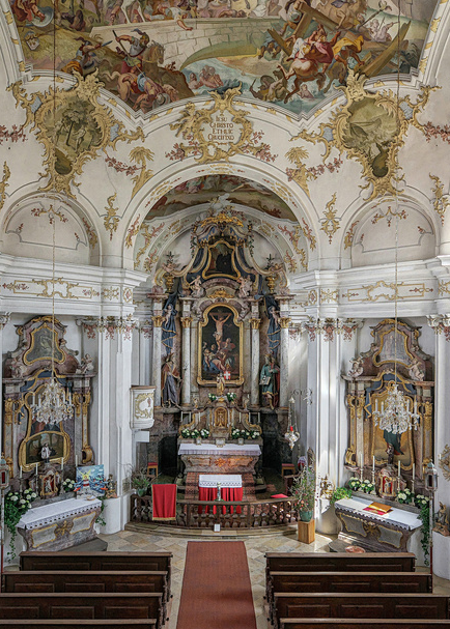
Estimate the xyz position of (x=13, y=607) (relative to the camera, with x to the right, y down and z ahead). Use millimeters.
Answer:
(-3206, 4449, 8391)

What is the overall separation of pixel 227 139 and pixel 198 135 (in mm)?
781

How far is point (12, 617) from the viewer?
838 centimetres

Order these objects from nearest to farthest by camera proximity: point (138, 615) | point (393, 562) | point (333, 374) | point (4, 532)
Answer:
point (138, 615)
point (393, 562)
point (4, 532)
point (333, 374)

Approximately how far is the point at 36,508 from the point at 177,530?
3810 mm

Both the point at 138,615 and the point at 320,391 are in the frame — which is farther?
the point at 320,391

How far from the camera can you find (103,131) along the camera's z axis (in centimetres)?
1357

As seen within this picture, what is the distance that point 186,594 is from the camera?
1123 centimetres

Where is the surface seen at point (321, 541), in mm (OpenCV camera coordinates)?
(2540, 5968, 14697)

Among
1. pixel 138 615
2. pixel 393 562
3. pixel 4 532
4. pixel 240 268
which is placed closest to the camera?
pixel 138 615

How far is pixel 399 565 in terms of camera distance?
10.6 meters

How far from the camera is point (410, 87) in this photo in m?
12.5

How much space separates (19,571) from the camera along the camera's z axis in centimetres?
952

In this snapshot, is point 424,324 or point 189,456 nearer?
point 424,324

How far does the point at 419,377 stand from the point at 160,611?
8.26 meters

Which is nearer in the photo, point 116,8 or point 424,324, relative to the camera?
point 116,8

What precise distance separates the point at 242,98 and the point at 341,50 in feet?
8.97

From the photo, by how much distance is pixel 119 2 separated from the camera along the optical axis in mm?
11289

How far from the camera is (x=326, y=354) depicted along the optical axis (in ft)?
51.2

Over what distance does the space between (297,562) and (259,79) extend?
10.8 metres

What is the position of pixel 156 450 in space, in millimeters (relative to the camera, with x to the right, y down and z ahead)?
(-2517, 4926, 20132)

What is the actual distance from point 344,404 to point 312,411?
0.93 m

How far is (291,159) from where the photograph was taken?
14.7 m
